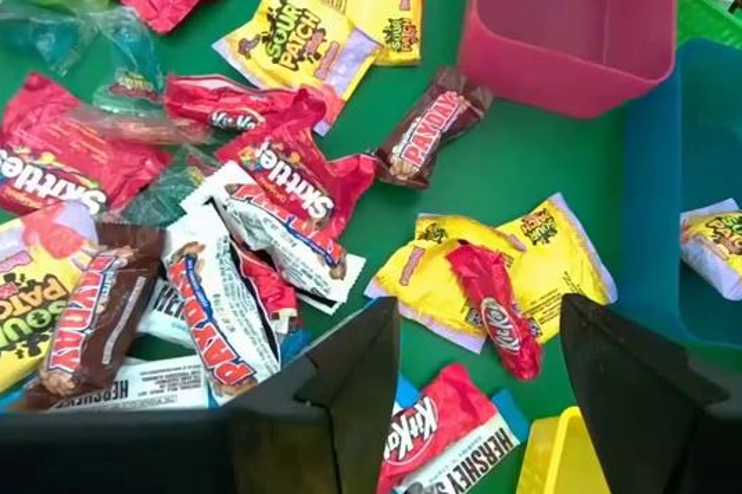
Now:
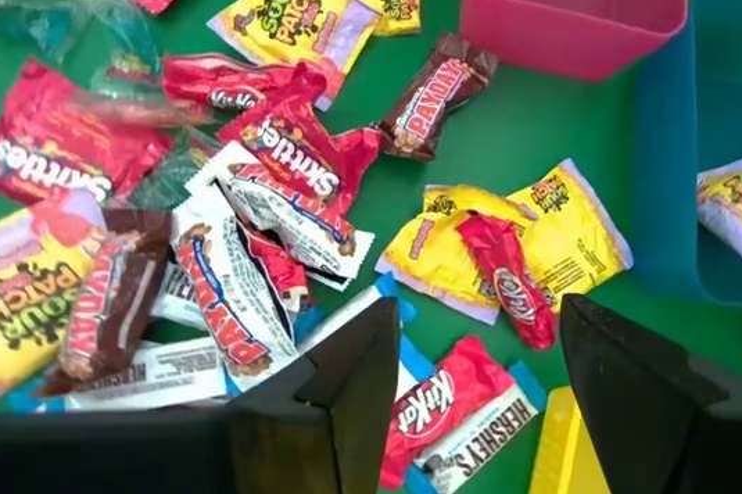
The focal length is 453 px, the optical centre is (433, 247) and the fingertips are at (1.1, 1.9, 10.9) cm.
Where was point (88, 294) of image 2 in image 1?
[75, 308]
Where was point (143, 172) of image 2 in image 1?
[139, 188]
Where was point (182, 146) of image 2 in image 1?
[180, 164]
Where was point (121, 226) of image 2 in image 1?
[113, 241]
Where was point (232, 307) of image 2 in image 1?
[220, 327]
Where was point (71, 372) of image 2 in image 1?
[51, 387]
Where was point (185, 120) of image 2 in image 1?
[184, 138]
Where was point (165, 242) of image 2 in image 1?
[157, 258]
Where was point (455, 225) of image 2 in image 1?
[445, 254]
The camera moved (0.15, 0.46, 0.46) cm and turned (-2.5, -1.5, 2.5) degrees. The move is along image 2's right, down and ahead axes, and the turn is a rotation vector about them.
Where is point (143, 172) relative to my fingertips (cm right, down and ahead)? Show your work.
Match in image 1: (139, 188)
Lens distortion: small
Without the rotation = (139, 188) rotated by (2.5, 1.5, -2.5) degrees = (151, 181)
Parallax in y = 181 - 172 = 9 px, too small to triangulate
Estimated depth: about 24.7 cm
Right of the camera: about -16.0 cm
Down from the camera: about -4.1 cm
From the fingertips = (right, down, depth) - fingertips = (-16.0, -4.1, 24.7) - (1.1, 1.9, 10.9) = (-17.1, -6.0, 13.8) cm
Would closing now pinch that exact spot? no
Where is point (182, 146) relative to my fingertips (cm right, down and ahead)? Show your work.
Match in image 1: (180, 164)
Lens distortion: small
Without the rotation = (180, 164) rotated by (2.5, 1.5, -2.5) degrees = (190, 156)
Parallax in y = 156 - 146 = 10 px
Pixels from centre = 156 - 247 = -91 px
Depth = (focal length * move down - pixels from centre * move ahead) / parallax = (453 * 0.46 - (-91) * 0.46) / 10 = (208.38 - (-41.86)) / 10 = 250.24 / 10 = 25.0 cm
Right of the camera: about -14.0 cm
Down from the camera: about -5.6 cm
From the fingertips = (right, down, depth) - fingertips = (-14.0, -5.6, 25.0) - (1.1, 1.9, 10.9) = (-15.1, -7.5, 14.1) cm
Would closing now pinch that exact spot? no
